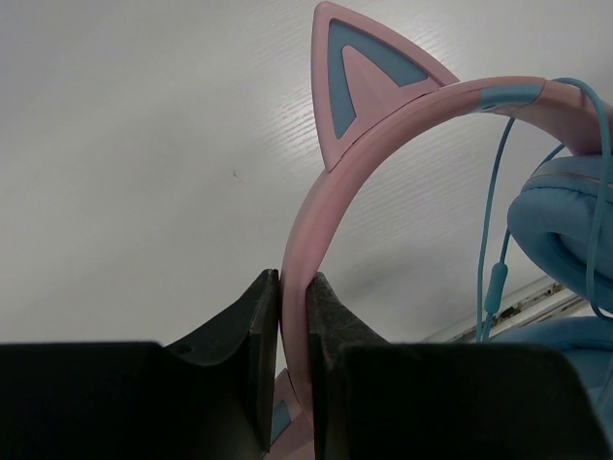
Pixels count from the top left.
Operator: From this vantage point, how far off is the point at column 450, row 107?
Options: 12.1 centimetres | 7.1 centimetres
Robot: 12.1 centimetres
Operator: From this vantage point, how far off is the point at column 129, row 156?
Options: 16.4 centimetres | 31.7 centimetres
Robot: 31.7 centimetres
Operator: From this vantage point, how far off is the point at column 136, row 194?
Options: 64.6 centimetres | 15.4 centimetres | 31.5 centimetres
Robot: 31.5 centimetres
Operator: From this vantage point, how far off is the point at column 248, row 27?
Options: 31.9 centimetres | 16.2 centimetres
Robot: 31.9 centimetres
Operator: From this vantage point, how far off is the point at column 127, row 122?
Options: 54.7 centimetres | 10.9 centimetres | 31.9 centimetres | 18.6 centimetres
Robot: 31.9 centimetres
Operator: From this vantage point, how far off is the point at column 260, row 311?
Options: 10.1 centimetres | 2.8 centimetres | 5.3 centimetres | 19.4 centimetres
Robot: 10.1 centimetres
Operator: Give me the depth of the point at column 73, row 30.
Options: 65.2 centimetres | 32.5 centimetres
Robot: 32.5 centimetres
